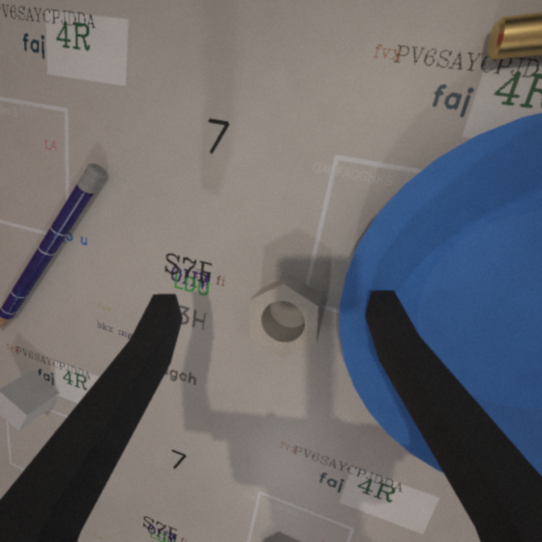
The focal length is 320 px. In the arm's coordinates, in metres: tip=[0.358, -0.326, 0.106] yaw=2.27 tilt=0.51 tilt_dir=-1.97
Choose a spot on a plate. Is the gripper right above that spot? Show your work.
Plate: pixel (461, 284)
Going straight down, the gripper lands at: (280, 295)
Offset right in the image ~ 0.077 m
Offset up in the image ~ 0.006 m
Image right, in the arm's axes = (cos(yaw), sin(yaw)) = (cos(2.27), sin(2.27)) = (-0.644, 0.765)
Image up, in the arm's axes = (-sin(yaw), cos(yaw)) = (-0.765, -0.644)
Move = offset right * image right + offset up * image up = 0.077 * (-0.644, 0.765) + 0.006 * (-0.765, -0.644) = (-0.054, 0.055) m
Goal = tip + move = (0.358, -0.326) + (-0.054, 0.055) = (0.304, -0.271) m
Length of the move = sqrt((-0.054)**2 + 0.055**2) = 0.077 m
Lined up (within 0.02 m)? 0.077 >= 0.02, so no
